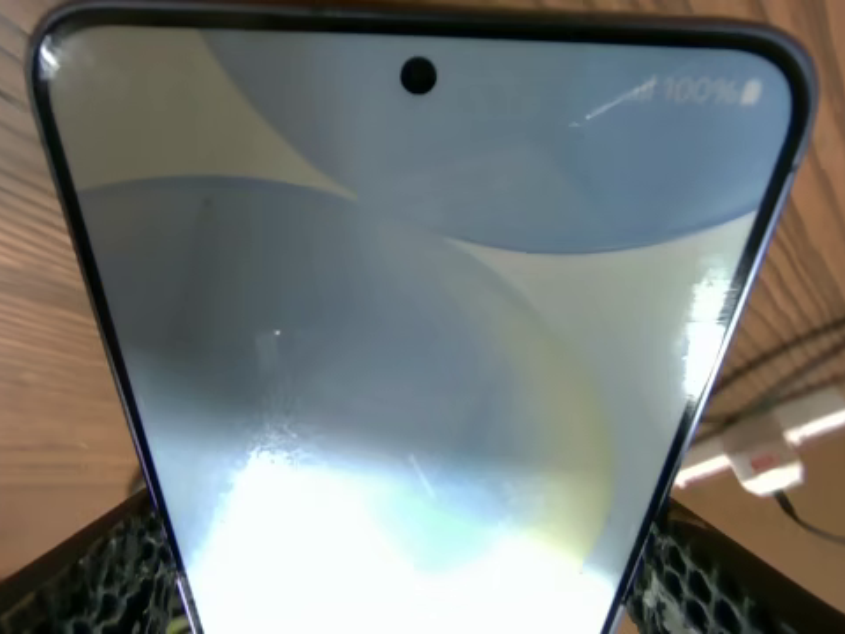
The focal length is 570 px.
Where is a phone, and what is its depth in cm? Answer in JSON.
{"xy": [423, 212], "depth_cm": 6.1}
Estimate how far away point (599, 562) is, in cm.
8.9
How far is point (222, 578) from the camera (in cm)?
9.5
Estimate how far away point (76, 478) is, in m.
0.24
